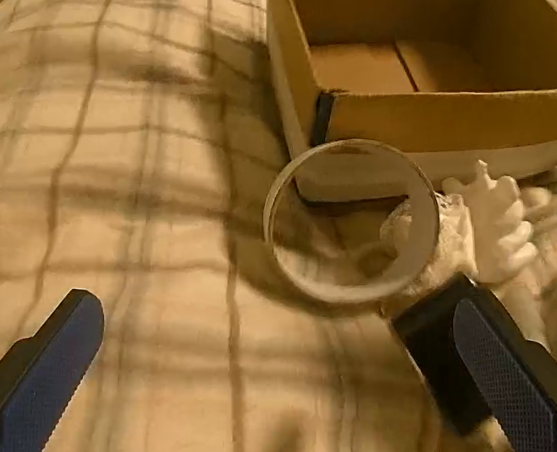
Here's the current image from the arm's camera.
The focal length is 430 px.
[INFO] the blanket seen at (86, 185) depth (from camera) (cm): 20.4
[INFO] the cardboard box seen at (432, 61) distance from viewpoint (cm): 36.7
[INFO] point-to-point distance the point at (293, 271)–the blanket seen at (86, 185) (cm): 11.4
[INFO] distant one of the point at (387, 276), the point at (350, 103): point at (387, 276)
